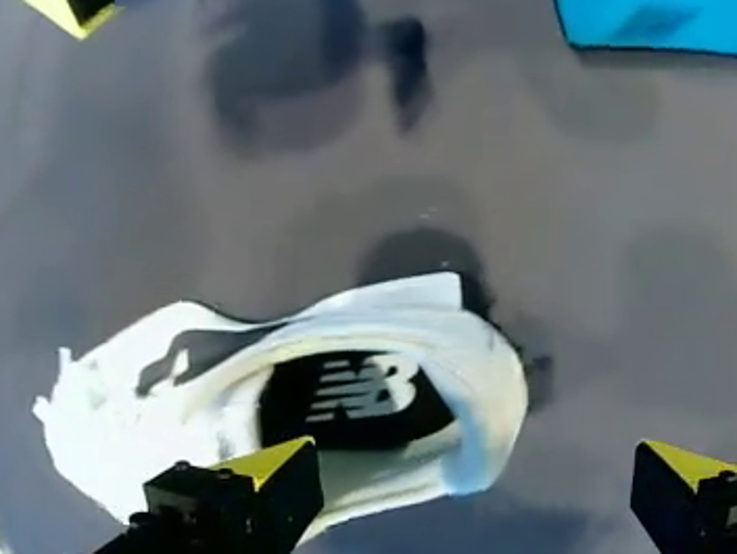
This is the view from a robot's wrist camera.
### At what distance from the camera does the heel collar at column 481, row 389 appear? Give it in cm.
about 13.4 centimeters

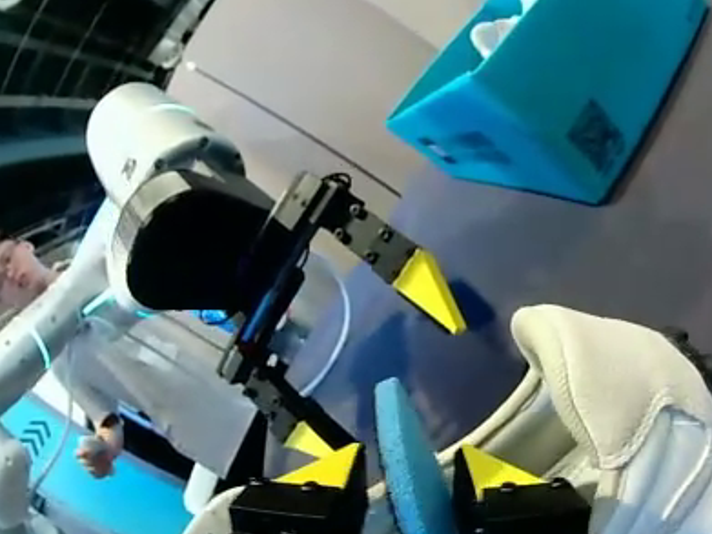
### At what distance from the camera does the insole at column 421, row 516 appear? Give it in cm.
about 7.8 centimeters

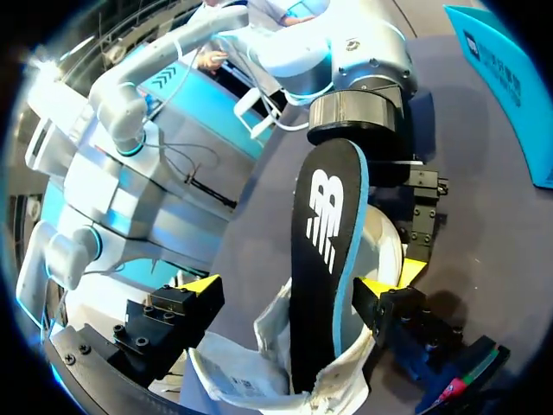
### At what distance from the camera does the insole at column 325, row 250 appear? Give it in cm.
about 10.7 centimeters

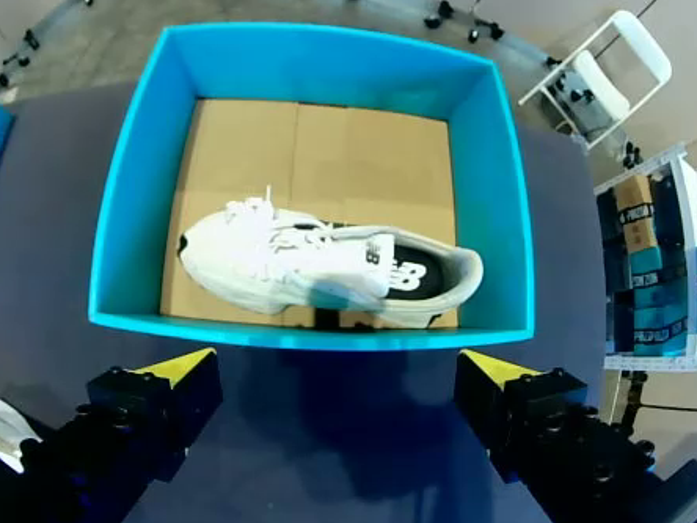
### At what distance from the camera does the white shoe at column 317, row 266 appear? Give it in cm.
about 27.2 centimeters

